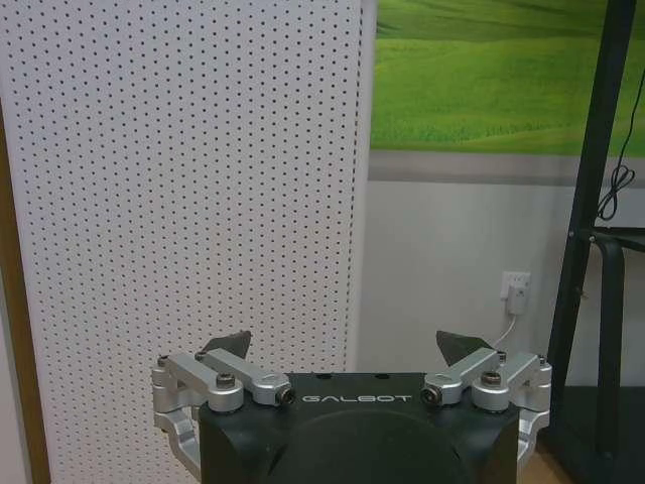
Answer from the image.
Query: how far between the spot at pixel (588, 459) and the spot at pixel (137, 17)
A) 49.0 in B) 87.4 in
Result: A
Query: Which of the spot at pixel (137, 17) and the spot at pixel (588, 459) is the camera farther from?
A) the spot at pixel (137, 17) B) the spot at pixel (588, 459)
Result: B
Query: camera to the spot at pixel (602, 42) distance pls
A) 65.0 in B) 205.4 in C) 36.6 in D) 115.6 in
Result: C
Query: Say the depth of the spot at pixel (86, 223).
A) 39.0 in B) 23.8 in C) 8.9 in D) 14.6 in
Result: B
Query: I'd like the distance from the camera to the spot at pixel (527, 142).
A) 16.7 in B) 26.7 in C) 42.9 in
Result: C
